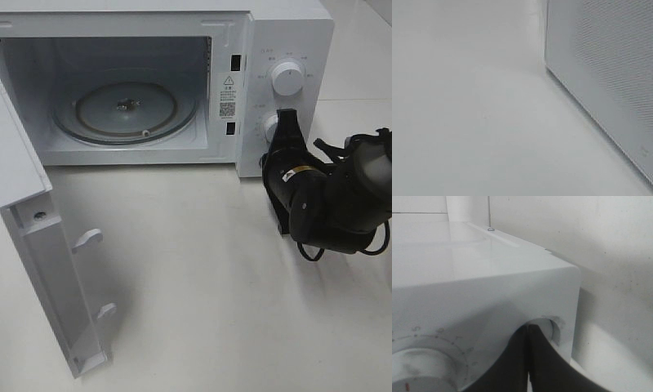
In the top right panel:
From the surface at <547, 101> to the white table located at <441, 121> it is 4.3 inches.
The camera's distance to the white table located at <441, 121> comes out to 19.3 inches.
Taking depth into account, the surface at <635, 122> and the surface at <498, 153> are 5.3 inches apart.
